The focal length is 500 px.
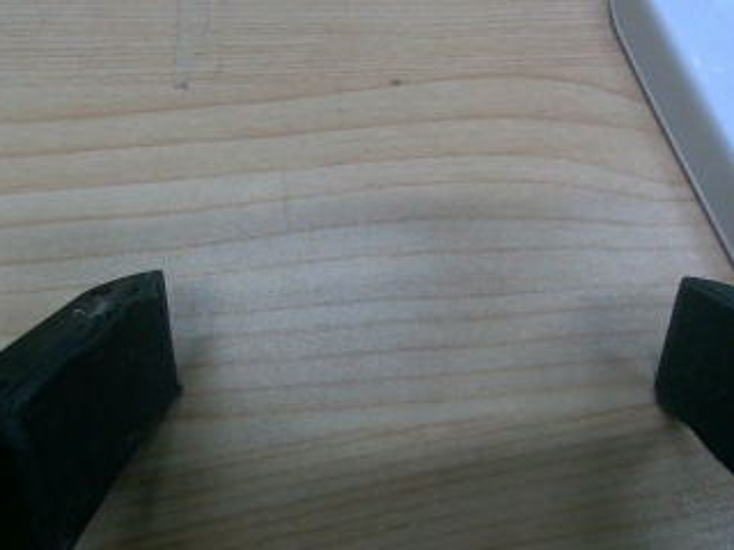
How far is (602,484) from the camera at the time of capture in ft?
0.293

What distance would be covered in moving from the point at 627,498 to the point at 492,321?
0.129 ft

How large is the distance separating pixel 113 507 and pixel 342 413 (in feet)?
0.143

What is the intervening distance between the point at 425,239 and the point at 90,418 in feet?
0.233

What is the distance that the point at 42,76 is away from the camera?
5.06 inches

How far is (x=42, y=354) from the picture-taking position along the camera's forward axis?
0.062 meters

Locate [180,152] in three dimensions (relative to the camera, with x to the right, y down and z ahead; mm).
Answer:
(-45, -29, 119)

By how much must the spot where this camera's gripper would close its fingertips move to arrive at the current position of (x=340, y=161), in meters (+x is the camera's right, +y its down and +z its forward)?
(-0.016, -0.034, 0.004)

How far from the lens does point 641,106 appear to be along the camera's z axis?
0.125 m

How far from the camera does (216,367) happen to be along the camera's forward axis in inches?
3.86

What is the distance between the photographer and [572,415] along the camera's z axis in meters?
0.094

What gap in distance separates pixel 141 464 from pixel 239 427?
1.9 cm

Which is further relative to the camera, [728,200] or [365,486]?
[728,200]

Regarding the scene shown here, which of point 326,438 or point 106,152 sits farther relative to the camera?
point 106,152

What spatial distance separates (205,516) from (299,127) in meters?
0.087

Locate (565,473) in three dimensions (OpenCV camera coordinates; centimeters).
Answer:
(3.6, 3.6, 9.0)

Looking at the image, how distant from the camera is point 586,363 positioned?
0.098 metres

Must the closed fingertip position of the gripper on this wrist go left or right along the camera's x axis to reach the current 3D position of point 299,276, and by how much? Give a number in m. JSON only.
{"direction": "left", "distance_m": 0.024}

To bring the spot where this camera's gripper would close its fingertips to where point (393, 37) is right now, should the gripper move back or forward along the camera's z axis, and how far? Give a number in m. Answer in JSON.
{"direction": "forward", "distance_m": 0.021}

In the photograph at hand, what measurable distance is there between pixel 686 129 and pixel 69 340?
135mm

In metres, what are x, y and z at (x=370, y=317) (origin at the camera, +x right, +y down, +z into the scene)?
(0.001, 0.009, 0.102)

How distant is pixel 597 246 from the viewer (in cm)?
10.9

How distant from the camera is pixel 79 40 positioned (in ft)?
0.439

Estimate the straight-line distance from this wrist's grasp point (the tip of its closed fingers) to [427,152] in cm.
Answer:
3.7

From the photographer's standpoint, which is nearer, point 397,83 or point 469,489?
point 469,489
